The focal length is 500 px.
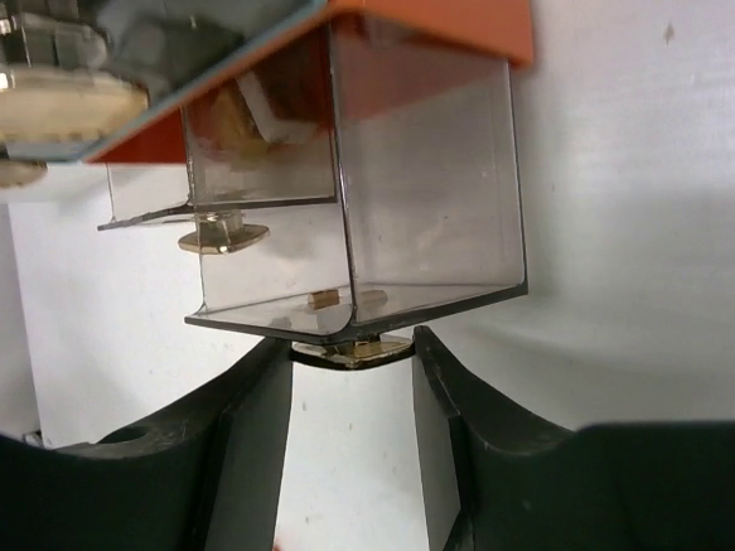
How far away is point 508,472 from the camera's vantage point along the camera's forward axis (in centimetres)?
4.5

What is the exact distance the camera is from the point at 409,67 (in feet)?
0.366

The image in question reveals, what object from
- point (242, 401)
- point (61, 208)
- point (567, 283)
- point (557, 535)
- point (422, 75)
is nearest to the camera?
point (557, 535)

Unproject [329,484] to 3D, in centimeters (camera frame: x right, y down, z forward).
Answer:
(-1.8, 9.9, 23.5)

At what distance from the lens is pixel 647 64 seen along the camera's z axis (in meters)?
0.118

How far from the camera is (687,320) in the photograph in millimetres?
120

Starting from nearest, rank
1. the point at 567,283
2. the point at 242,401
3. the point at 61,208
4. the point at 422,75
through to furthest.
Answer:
the point at 242,401
the point at 422,75
the point at 567,283
the point at 61,208

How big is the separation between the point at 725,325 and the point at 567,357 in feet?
0.132

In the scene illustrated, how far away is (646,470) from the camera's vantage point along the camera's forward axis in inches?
1.24

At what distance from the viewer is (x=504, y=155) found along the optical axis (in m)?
0.129

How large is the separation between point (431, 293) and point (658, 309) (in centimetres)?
5.7

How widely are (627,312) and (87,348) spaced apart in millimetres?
505

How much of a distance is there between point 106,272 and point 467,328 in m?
0.359

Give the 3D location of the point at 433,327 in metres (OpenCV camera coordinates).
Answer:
(0.023, 0.018, 0.176)

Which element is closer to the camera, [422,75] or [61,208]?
[422,75]

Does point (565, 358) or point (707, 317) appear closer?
point (707, 317)

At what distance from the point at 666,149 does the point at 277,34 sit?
9.3 cm

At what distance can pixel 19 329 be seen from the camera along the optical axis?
780 mm

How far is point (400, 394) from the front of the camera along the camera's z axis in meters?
0.193

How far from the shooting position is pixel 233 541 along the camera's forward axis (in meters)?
0.079

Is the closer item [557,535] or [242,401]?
[557,535]

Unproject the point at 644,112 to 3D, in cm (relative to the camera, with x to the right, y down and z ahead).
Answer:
(6.8, -4.0, 12.0)

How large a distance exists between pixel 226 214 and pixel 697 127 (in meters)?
0.124
